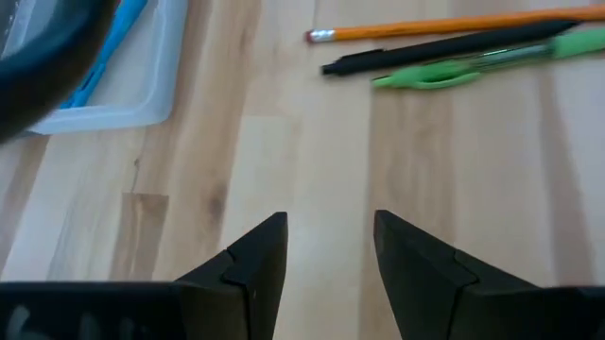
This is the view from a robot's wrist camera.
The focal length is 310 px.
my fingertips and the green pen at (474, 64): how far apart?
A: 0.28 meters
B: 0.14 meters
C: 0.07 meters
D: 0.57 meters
B
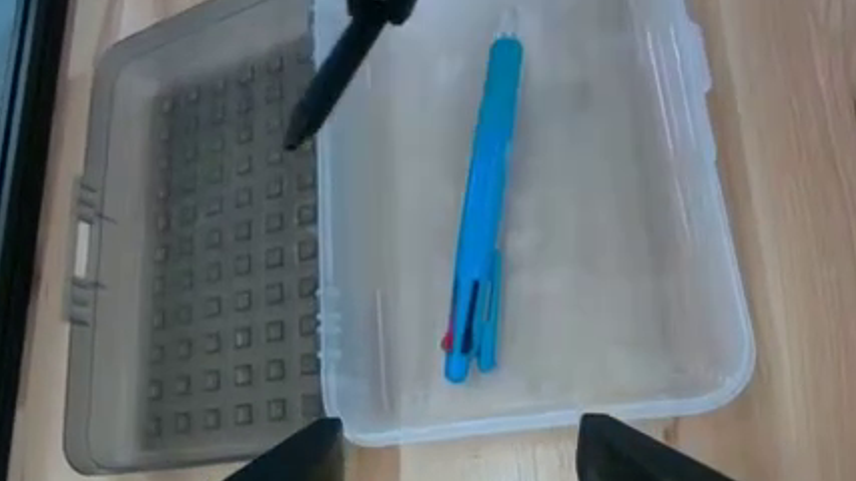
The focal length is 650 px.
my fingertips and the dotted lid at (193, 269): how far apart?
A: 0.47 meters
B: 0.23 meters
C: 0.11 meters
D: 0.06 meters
B
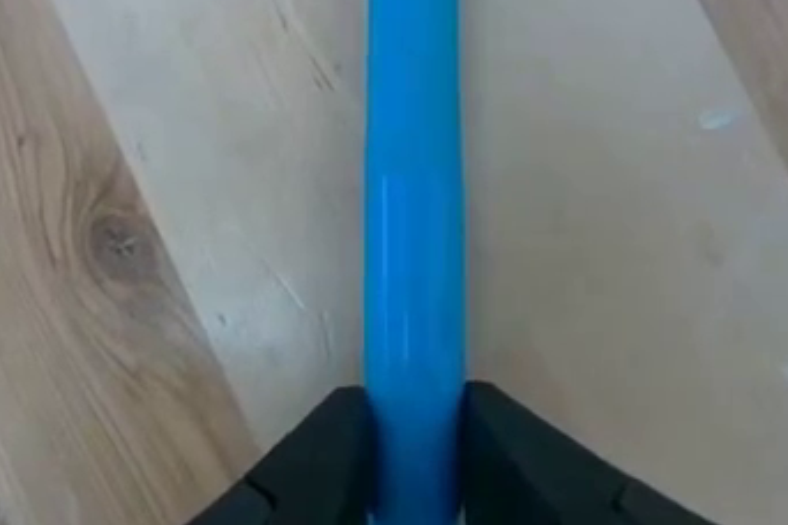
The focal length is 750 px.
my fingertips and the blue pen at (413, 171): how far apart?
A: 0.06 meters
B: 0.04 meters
B
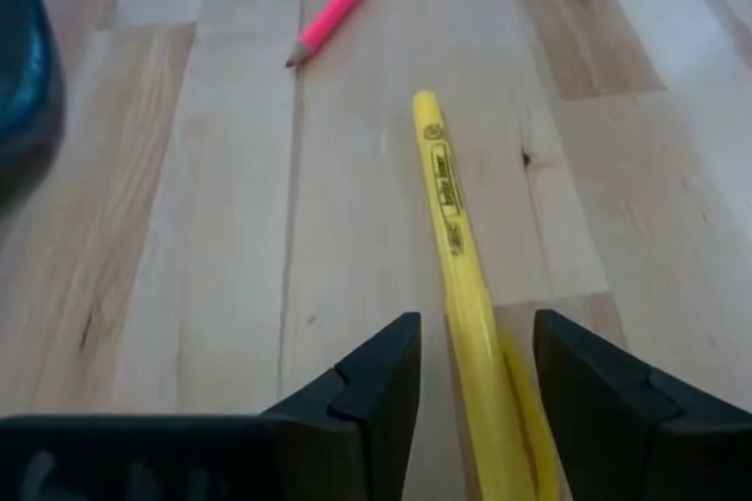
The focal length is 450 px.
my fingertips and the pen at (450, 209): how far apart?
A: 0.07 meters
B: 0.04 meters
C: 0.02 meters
B
